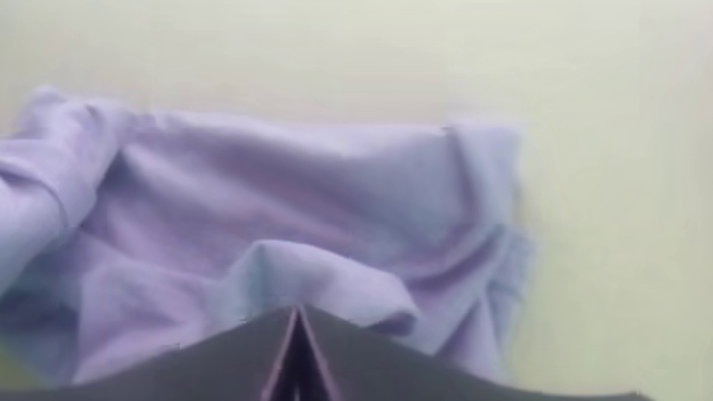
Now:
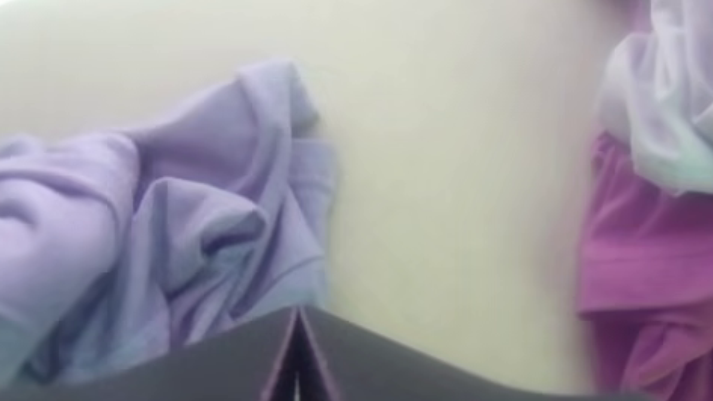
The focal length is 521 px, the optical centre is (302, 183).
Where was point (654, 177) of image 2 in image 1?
out of view
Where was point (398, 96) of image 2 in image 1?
[638, 185]
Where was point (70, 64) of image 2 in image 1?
[199, 24]
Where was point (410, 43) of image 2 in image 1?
[650, 120]
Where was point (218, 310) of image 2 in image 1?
out of view
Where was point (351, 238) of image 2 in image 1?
[574, 352]
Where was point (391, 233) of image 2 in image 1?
[619, 357]
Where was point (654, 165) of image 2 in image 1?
out of view
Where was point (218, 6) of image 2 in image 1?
[407, 1]
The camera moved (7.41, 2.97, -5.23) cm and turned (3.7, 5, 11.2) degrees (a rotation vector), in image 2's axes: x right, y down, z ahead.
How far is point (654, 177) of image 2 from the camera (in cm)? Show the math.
In image 1: out of view, so can't triangulate
Estimated depth ≈ 13.7 cm
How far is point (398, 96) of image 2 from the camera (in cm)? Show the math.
In image 1: (638, 185)
Lens distortion: too large to triangulate
Estimated depth ≈ 24.5 cm
